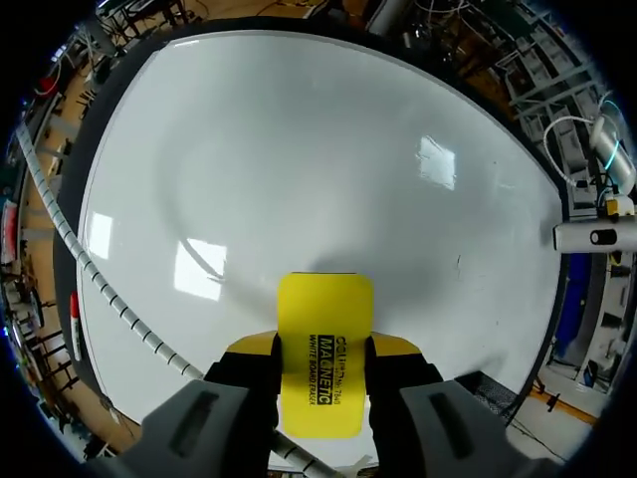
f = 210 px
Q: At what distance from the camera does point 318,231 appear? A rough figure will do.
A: 7 inches
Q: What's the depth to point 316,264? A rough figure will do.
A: 7 inches
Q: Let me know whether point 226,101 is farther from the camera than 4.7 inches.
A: yes
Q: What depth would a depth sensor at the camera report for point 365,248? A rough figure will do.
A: 7 inches
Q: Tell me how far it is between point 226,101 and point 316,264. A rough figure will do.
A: 7 inches
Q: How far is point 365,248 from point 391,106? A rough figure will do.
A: 6 inches
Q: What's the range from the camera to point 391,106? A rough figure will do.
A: 7 inches
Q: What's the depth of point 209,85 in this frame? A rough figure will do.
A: 6 inches
